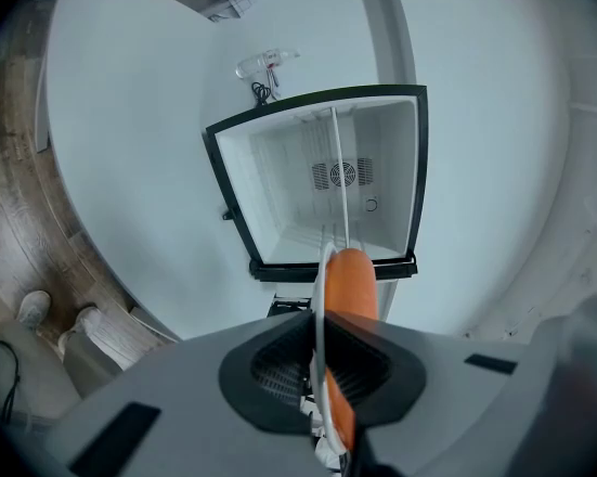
Would you say point (200, 160) lies more than 7.5 inches from where the camera is?
Answer:
Yes
closer one? point (280, 146) / point (182, 120)
Tell me briefly.
Answer:
Measured from the camera, the closer of point (280, 146) and point (182, 120) is point (182, 120).
Camera-wise, point (272, 280) or point (345, 217), which is closer? Tell me briefly.
Answer:
Comparing how far point (272, 280) and point (345, 217) are from the camera, the nearer is point (345, 217).
Is point (273, 254) out past 9 inches from the camera?
Answer:
Yes
Point (446, 297) — depth? I need it in inches. Tell me briefly.
Answer:
From the viewpoint of this photo, point (446, 297) is 49.2 inches away.
